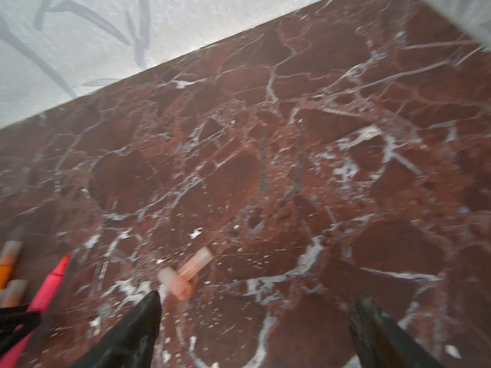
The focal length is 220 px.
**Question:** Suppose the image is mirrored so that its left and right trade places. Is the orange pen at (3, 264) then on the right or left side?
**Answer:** right

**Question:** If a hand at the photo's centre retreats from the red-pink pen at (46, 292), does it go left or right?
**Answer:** right

